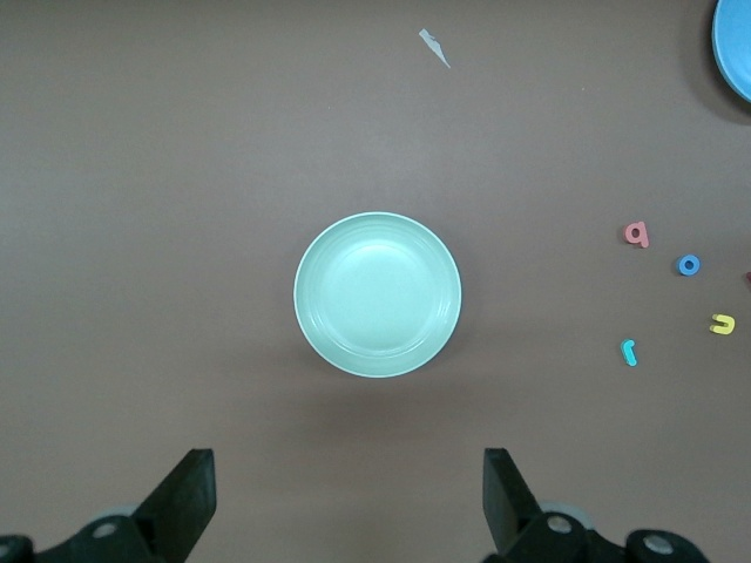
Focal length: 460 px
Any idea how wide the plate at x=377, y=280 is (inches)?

7.7

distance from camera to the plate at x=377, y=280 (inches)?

21.8

